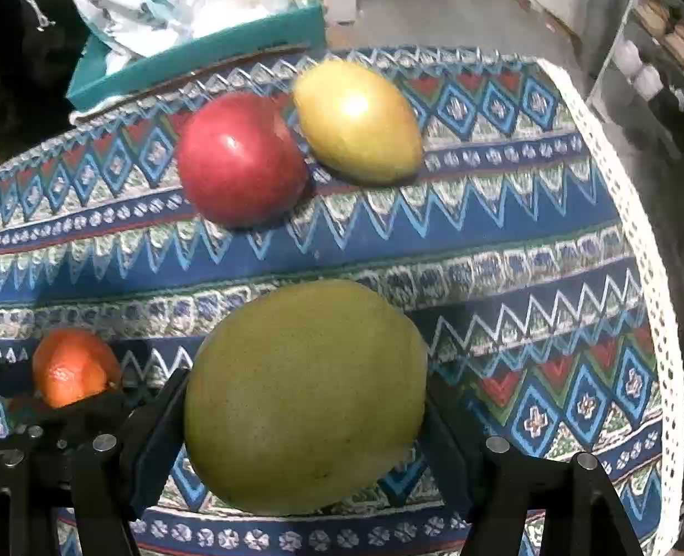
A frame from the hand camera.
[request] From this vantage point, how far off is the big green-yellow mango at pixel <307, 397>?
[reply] 7.3cm
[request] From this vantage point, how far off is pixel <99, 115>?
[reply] 32.7cm
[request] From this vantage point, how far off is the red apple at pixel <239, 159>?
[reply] 14.1cm
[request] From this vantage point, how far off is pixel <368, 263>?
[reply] 18.6cm
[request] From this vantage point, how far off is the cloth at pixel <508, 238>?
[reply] 18.1cm
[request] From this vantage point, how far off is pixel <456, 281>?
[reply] 17.7cm
